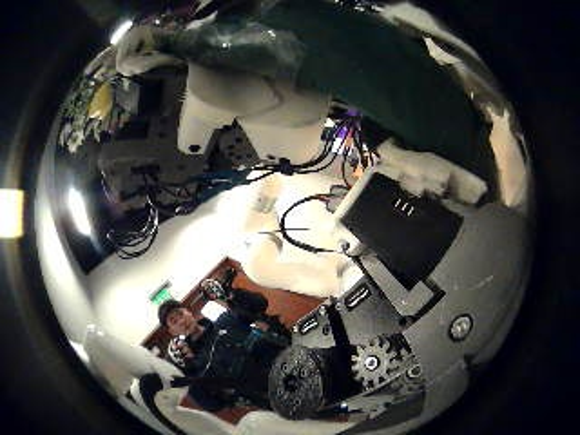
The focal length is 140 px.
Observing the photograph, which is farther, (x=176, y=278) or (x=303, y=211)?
(x=303, y=211)

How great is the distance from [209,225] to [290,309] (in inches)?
67.02

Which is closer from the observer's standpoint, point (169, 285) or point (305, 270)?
point (305, 270)

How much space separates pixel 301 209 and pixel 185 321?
6.484 ft

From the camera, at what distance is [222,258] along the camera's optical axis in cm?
163.6

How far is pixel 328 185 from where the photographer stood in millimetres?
2388

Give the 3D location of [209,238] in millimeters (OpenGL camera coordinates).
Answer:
(-1120, -360, -1849)

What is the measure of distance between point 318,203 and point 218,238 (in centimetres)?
165.2

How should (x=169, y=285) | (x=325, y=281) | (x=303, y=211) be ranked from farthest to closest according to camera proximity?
(x=303, y=211)
(x=169, y=285)
(x=325, y=281)

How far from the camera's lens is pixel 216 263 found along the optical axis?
5.090 ft

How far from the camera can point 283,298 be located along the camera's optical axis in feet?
4.686

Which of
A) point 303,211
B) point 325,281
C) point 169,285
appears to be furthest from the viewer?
point 303,211

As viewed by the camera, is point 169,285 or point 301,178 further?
point 301,178

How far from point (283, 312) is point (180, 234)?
1.838 metres

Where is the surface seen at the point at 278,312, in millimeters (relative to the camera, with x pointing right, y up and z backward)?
(-80, -1096, -1318)

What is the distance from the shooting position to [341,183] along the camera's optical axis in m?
2.401

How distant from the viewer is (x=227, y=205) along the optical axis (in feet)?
7.769

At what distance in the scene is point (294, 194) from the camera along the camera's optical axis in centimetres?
231.9

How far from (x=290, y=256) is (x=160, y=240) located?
197.8 cm

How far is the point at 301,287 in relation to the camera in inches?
13.97

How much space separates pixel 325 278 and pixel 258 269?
19.4 cm

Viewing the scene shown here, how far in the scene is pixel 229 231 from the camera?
2.019m

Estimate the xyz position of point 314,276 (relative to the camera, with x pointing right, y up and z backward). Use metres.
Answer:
(0.082, -0.176, -0.363)
